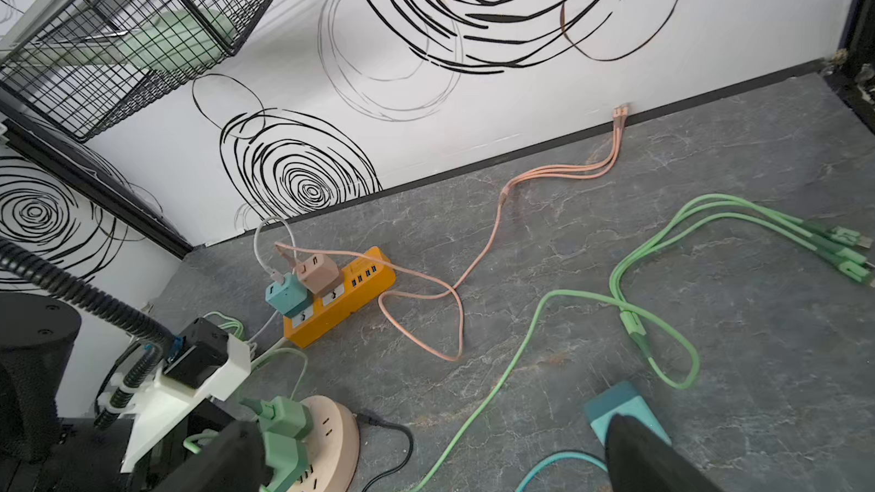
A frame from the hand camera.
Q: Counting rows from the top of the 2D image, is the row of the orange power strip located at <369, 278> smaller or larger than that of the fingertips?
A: smaller
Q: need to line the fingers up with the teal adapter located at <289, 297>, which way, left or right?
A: left
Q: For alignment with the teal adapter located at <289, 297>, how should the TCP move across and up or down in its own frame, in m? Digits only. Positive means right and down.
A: [-0.178, 0.201]
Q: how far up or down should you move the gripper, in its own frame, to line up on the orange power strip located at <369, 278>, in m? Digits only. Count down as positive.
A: 0.182
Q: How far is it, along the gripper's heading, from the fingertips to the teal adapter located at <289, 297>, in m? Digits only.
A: 0.320
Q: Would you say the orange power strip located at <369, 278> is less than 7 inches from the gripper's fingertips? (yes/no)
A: no
